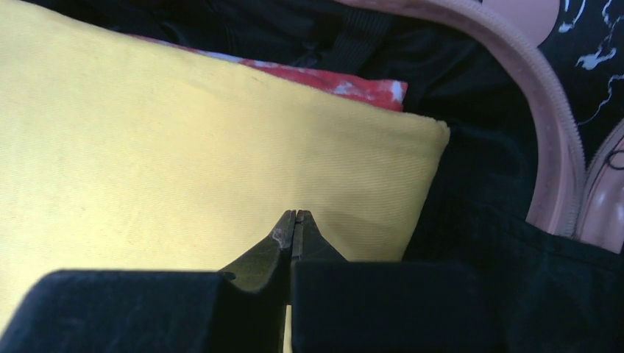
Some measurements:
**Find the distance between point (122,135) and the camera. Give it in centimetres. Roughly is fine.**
Maybe 18 centimetres.

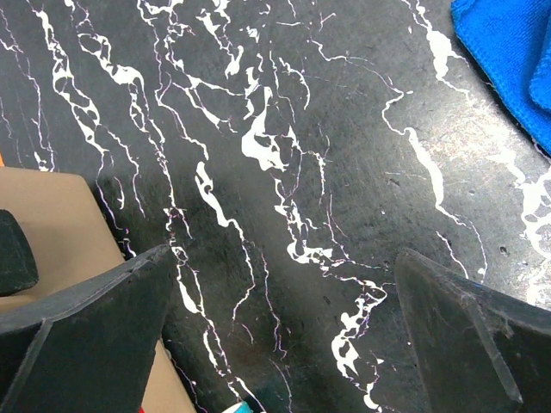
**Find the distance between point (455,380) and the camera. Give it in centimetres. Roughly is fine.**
Maybe 9 centimetres.

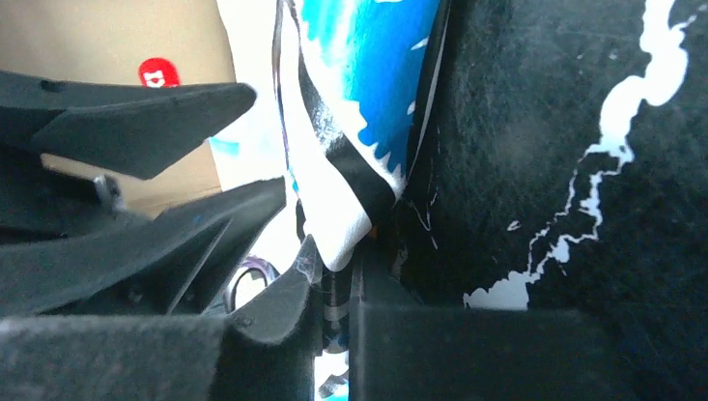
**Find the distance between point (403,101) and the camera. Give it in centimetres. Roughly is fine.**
Maybe 8 centimetres.

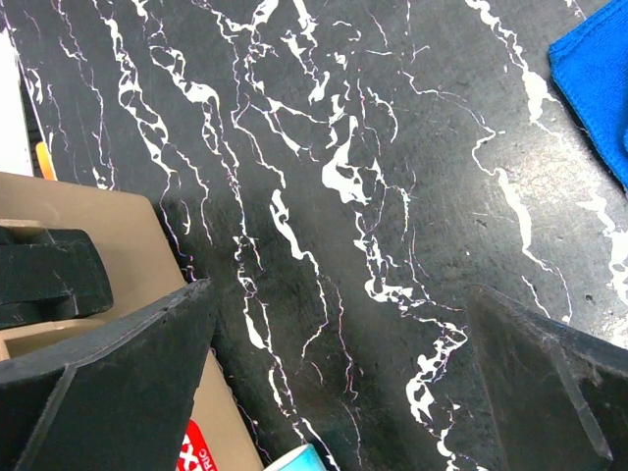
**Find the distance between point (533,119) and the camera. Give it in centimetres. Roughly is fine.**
Maybe 23 centimetres.

